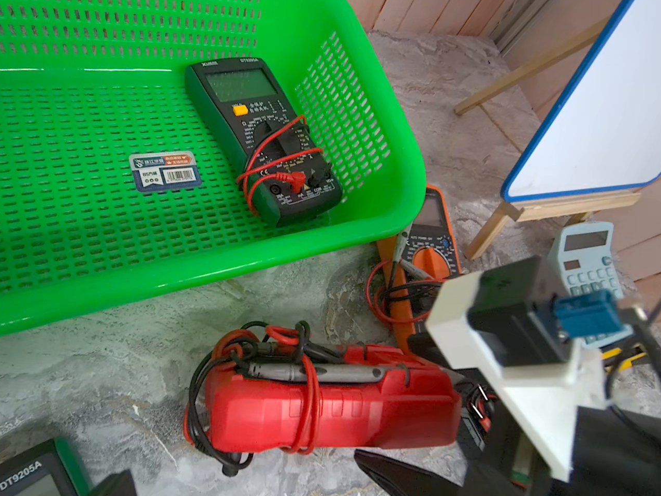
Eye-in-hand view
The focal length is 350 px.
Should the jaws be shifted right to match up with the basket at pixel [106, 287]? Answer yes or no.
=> no
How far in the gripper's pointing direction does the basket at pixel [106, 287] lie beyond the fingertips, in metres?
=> Approximately 0.088 m.
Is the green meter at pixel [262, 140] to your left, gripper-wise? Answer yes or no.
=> yes
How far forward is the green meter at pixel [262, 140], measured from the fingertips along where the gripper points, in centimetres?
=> Close to 25.6 cm.
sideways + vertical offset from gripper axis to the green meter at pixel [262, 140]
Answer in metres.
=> Move 0.031 m left and 0.057 m up.
